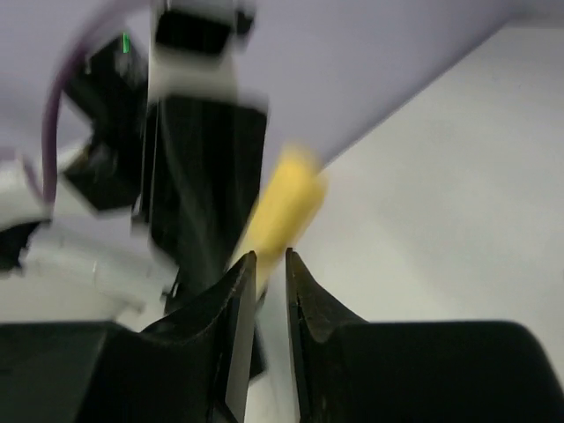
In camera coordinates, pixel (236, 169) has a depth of 0.21 meters.
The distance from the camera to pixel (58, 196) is 0.33 meters.
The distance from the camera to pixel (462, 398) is 0.03 meters.
